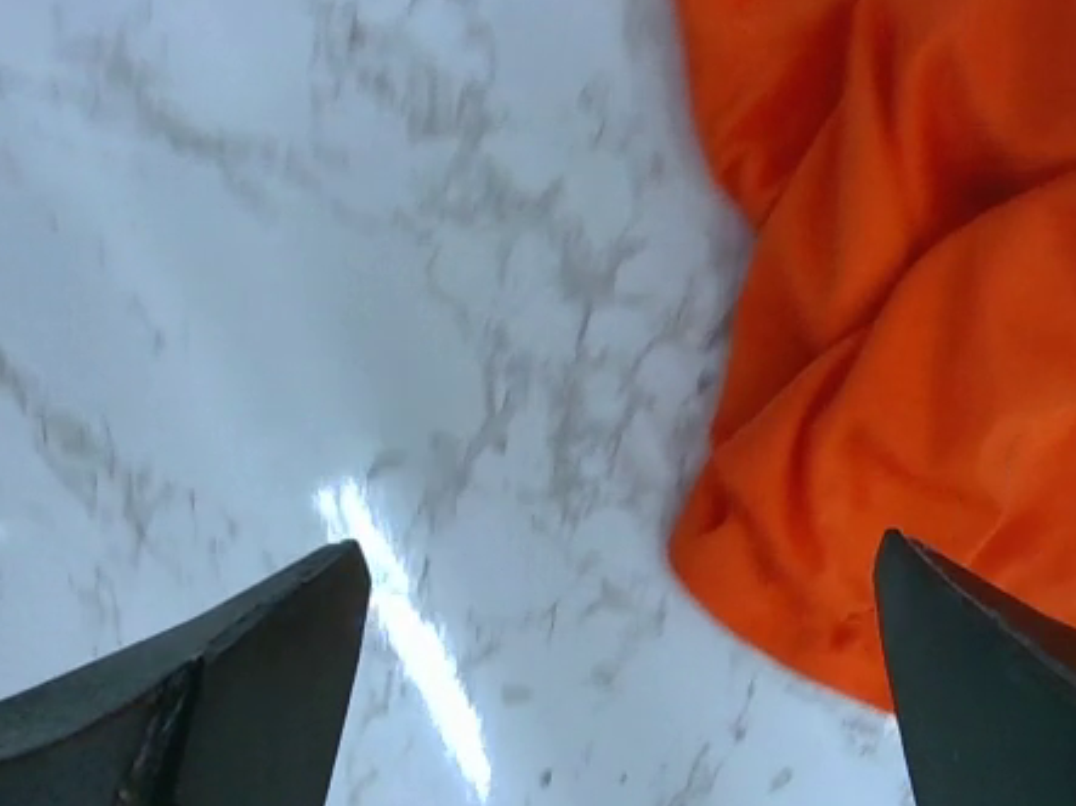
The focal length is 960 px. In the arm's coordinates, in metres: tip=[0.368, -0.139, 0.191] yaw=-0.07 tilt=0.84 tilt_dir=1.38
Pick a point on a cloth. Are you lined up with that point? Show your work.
Cloth: pixel (1040, 122)
Where the gripper would land, going straight down: (549, 471)
Error right in the picture ≈ 0.133 m
Error up in the picture ≈ 0.102 m
Picture right, in the arm's axes = (cos(yaw), sin(yaw)) = (cos(-0.07), sin(-0.07)) = (0.998, -0.070)
Picture up, in the arm's axes = (-sin(yaw), cos(yaw)) = (0.070, 0.998)
Move = error right × picture right + error up × picture up = 0.133 × (0.998, -0.070) + 0.102 × (0.070, 0.998) = (0.140, 0.092) m
Target = tip + move = (0.368, -0.139) + (0.140, 0.092) = (0.508, -0.047) m
Length of the move = √(0.140² + 0.092²) = 0.168 m
Lined up (within 0.02 m)? 0.168 ≥ 0.02, so no
